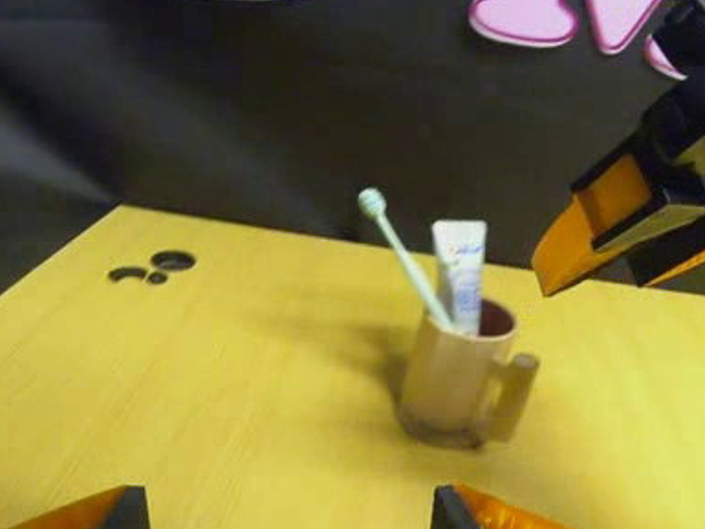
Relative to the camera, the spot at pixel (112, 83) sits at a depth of 63.7 centimetres.
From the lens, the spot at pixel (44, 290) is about 56.3 centimetres away.
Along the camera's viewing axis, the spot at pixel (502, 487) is 38.7 centimetres out.
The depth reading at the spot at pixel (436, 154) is 68.7 centimetres.
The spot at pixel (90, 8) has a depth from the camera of 57.5 centimetres.
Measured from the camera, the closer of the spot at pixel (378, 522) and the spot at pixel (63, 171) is the spot at pixel (378, 522).
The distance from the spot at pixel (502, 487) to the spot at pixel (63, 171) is 67.6 centimetres.
